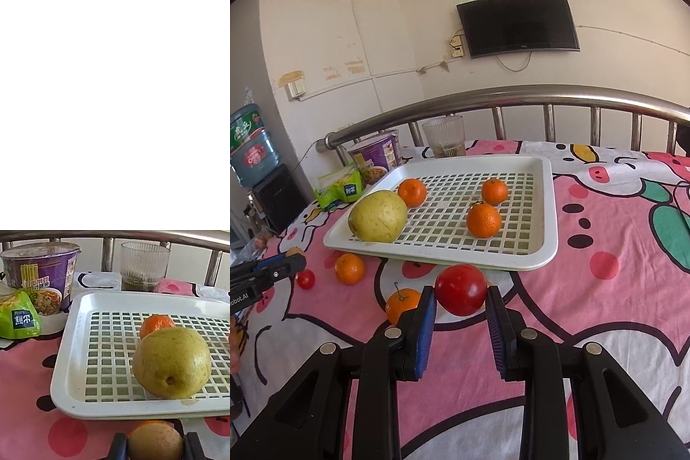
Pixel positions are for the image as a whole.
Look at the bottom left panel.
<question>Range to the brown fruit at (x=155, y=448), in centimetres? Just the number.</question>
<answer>10.1</answer>
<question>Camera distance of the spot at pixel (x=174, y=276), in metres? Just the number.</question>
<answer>1.662</answer>
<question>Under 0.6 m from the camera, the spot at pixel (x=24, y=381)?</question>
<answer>Yes.</answer>
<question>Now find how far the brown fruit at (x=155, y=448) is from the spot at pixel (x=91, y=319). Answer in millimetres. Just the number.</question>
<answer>282</answer>
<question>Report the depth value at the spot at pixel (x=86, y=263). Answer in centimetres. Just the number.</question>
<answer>162.4</answer>
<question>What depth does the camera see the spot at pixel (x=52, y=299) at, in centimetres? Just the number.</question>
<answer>37.8</answer>
